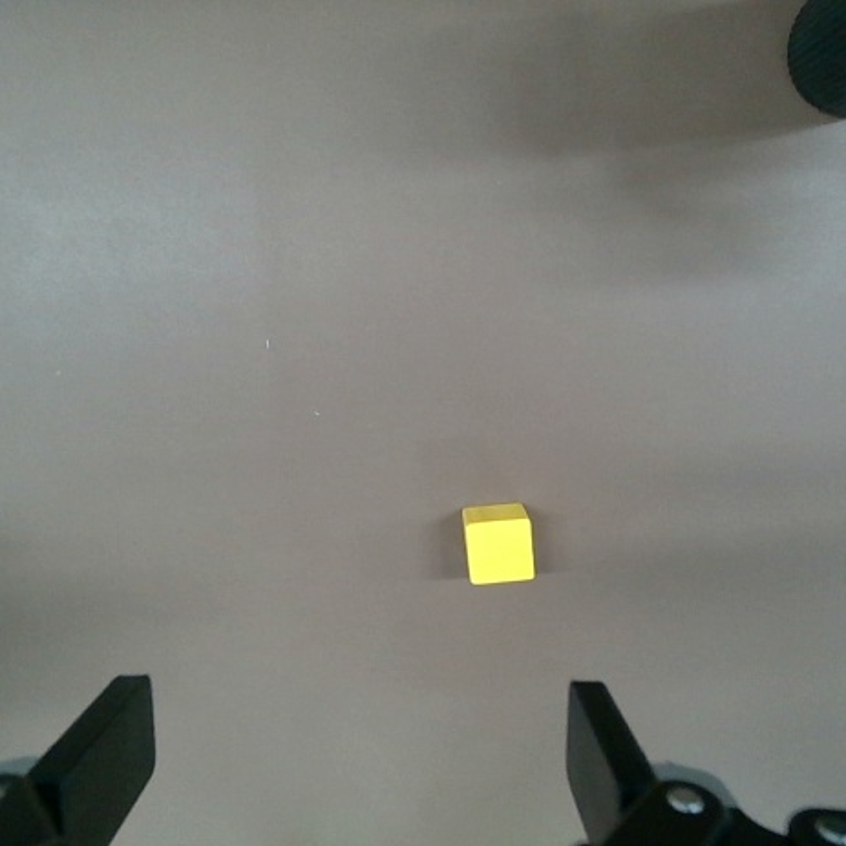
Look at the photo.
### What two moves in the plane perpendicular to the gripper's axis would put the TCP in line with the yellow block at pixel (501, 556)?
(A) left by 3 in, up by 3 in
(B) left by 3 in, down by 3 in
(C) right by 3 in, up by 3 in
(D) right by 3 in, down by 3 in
(D) right by 3 in, down by 3 in

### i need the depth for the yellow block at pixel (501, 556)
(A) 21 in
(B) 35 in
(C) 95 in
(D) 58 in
(A) 21 in

